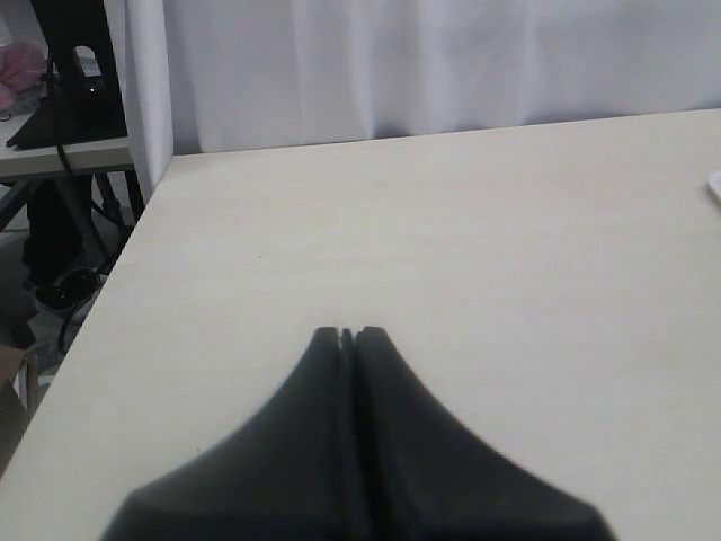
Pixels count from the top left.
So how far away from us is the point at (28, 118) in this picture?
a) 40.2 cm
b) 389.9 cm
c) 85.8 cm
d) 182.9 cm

c

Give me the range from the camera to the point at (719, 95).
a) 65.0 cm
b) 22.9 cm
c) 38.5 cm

a

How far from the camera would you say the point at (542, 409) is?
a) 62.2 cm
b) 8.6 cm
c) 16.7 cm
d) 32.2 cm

d

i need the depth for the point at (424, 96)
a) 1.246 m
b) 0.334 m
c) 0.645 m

c

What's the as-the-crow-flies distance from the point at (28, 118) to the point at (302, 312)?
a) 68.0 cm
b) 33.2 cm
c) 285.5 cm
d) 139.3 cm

a

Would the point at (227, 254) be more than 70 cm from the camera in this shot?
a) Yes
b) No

b

